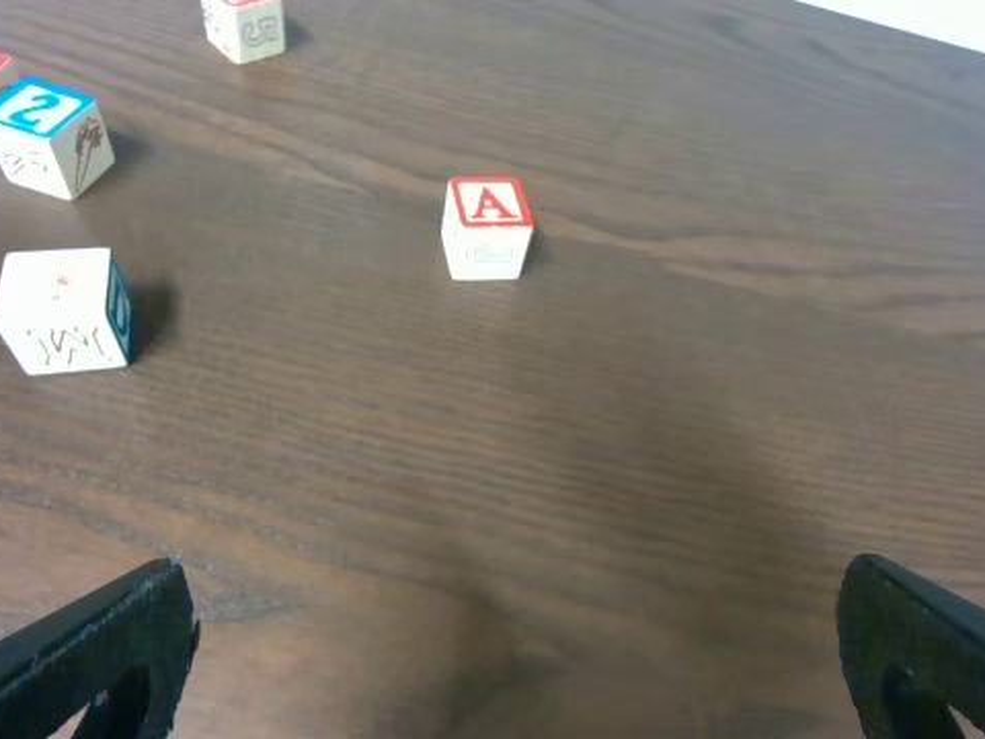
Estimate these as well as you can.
**Question:** what's the in-plane offset to the cube seen at (44,120) from the tool tip's line
Use a full sentence.
**Answer:** The end effector points straight at the cube seen at (44,120) after shifting 0.173 m left and 0.053 m up.

**Question:** Depth of the drawing seen at (89,132) from the viewer? Use a full sentence.
**Answer:** In this image, the depth of the drawing seen at (89,132) is roughly 0.260 m.

**Question:** Lining up with the block seen at (62,317) — what's the left/right and up/down move for the gripper? Use a full sentence.
**Answer:** The lateral and vertical move bringing the gripper in line with the block seen at (62,317) is 0.136 m left and 0.001 m up.

**Question:** how far is the block seen at (62,317) in front of gripper along the direction its pointing
Use a full sentence.
**Answer:** Measured along the approach axis, the fingertips are short of the block seen at (62,317) by 0.118 m.

**Question:** what sideways move puts the gripper in line with the drawing seen at (89,132)? Use a full sentence.
**Answer:** The left/right displacement of the drawing seen at (89,132) relative to the tool tip is 0.165 m left.

**Question:** The cube seen at (44,120): still ahead of the fingertips after they advance 0.38 m in the direction they face? Reply YES or NO.
**Answer:** NO

